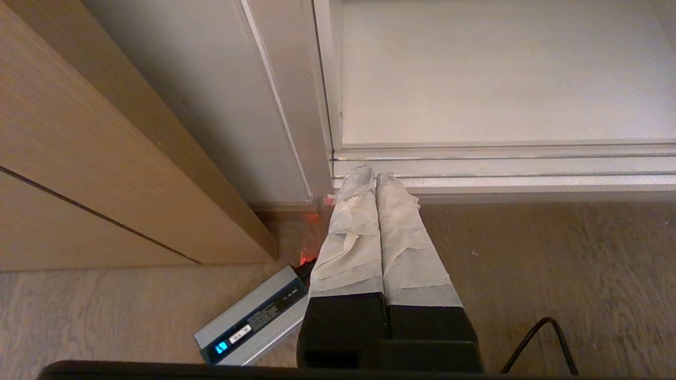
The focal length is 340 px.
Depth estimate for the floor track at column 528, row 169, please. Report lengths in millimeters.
approximately 677 mm
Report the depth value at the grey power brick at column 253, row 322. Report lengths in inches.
approximately 22.3 in
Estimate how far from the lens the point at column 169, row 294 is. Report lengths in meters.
approximately 0.639 m
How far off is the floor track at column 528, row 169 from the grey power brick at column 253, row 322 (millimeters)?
approximately 588 mm
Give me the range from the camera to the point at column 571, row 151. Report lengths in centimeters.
approximately 69.3 cm
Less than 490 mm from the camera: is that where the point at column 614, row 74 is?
no
